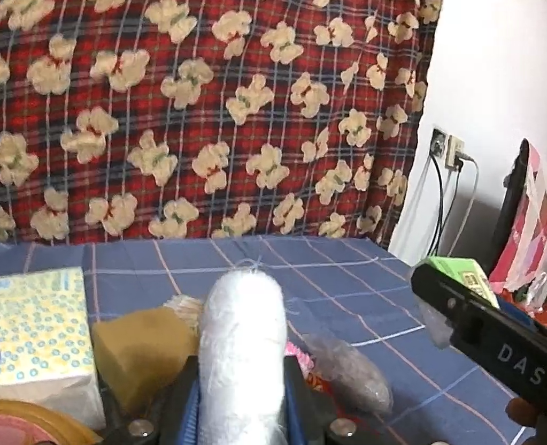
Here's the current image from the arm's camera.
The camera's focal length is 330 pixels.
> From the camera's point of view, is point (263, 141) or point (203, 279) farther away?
point (263, 141)
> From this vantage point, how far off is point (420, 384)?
25.1 cm
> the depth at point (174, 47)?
38.2 cm
